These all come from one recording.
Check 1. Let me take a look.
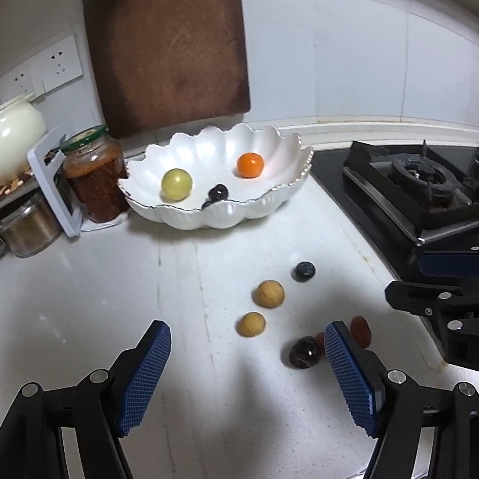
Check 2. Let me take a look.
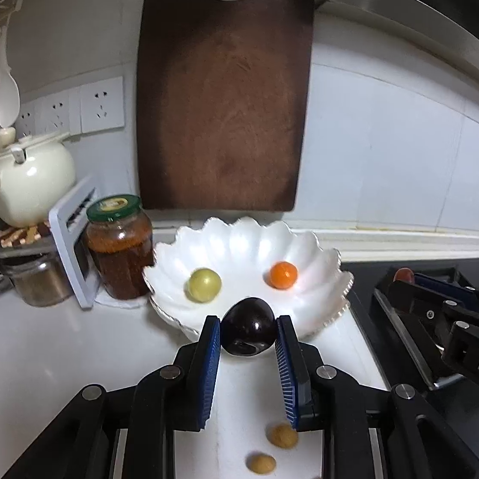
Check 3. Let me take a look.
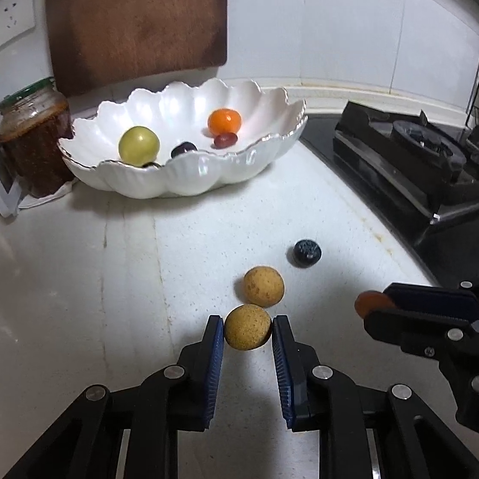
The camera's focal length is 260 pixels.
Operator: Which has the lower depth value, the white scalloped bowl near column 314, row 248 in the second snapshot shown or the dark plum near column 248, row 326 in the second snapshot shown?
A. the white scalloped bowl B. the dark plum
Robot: B.
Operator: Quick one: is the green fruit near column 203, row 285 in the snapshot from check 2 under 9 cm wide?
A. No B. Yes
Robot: B.
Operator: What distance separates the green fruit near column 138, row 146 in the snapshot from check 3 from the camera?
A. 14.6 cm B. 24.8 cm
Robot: B.
